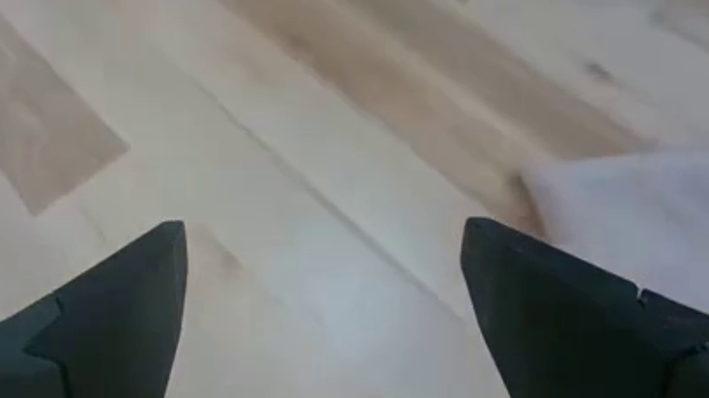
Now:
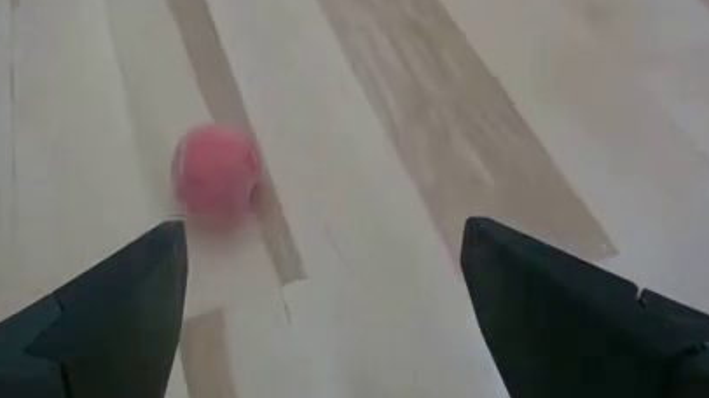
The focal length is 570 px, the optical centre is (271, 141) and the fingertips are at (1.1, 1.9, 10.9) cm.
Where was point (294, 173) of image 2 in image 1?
out of view
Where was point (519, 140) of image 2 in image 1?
[60, 95]
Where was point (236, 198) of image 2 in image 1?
out of view
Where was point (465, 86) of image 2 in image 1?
[18, 66]
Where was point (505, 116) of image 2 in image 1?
[50, 80]
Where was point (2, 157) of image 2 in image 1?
out of view
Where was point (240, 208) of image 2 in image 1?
out of view
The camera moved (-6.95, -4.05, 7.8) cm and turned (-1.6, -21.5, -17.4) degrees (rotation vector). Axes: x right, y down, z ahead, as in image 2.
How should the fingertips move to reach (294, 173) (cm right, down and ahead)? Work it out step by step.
Same point in image 1: out of view, so can't triangulate
Depth ≈ 19.9 cm
Right of the camera = (x - centre x) * depth / focal length = (294 - 271) * 19.9 / 570 = 0.8 cm
Down from the camera = (y - centre y) * depth / focal length = (173 - 141) * 19.9 / 570 = 1.1 cm
Offset = (right, down, depth) - fingertips = (0.8, 1.1, 19.9) - (1.1, 1.9, 10.9) = (-0.3, -0.8, 9.0) cm
Would closing now pinch that exact spot? no
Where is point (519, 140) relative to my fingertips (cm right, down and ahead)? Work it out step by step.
Same point in image 1: (60, 95)
Lens distortion: small
Corrected for the turn = (60, 95) rotated by (1.6, 21.5, 17.4) degrees = (304, 56)
Disparity in x = 304 - 519 = -215 px
Pixels from centre = 304 - 271 = 33 px
Depth = (focal length * move right - pixels from centre * move ahead) / disparity = (570 * (-6.95) - 33 * 7.8) / (-215) = (-3961.5 - 257.4) / (-215) = -4218.9 / (-215) = 19.6 cm
Right of the camera = (x - centre x) * depth / focal length = (519 - 271) * 19.6 / 570 = 8.5 cm
Down from the camera = (y - centre y) * depth / focal length = (140 - 141) * 19.6 / 570 = 0.0 cm
Offset = (right, down, depth) - fingertips = (8.5, 0.0, 19.6) - (1.1, 1.9, 10.9) = (7.4, -1.9, 8.7) cm
Would closing now pinch that exact spot? no
